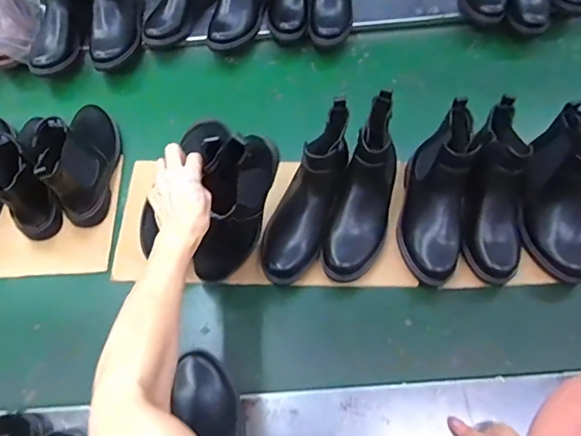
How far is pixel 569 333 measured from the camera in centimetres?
72.8

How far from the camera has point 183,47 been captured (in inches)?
39.52

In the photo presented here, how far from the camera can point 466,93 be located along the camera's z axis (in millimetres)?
1018

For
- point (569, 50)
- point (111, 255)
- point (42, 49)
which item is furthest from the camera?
point (569, 50)

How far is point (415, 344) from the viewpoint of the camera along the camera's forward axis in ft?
2.36

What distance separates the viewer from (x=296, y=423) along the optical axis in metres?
0.64

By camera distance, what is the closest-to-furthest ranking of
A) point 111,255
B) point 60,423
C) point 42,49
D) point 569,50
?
point 60,423 → point 111,255 → point 42,49 → point 569,50

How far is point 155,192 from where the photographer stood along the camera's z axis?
54.5cm

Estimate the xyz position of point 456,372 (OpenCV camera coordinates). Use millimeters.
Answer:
(250, 234, 697)

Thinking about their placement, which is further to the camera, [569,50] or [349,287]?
[569,50]

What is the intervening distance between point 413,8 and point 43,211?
895mm

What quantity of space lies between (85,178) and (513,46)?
3.051 ft

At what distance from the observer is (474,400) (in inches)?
25.89

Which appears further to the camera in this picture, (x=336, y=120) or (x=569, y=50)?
(x=569, y=50)

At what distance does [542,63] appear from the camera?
101.0 centimetres

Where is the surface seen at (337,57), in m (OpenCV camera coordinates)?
(0.105, -0.363, 1.026)

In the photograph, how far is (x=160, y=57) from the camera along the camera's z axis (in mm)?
1005

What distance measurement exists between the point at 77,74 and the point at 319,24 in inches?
22.00

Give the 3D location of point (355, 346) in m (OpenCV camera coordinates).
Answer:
(0.102, 0.204, 0.722)

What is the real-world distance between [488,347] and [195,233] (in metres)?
0.50

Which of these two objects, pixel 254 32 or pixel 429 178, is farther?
pixel 254 32

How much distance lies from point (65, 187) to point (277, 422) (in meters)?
0.51

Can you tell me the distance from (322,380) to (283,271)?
0.18 m
